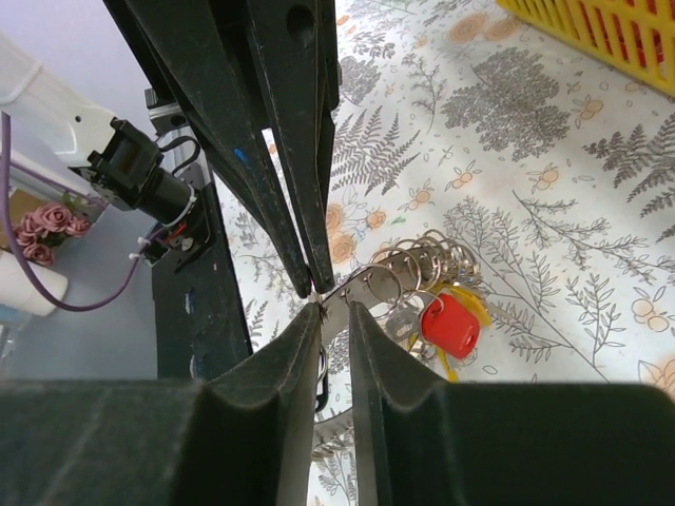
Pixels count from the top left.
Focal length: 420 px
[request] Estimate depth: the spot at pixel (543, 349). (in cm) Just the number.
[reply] 23.1
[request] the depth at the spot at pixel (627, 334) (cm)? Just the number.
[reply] 21.1
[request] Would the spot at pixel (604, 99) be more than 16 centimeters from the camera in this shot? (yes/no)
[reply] yes
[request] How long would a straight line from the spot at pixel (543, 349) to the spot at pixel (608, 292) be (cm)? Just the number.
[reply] 4.6
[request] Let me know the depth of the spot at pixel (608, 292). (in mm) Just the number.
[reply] 225
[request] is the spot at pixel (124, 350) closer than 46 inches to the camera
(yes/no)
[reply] yes
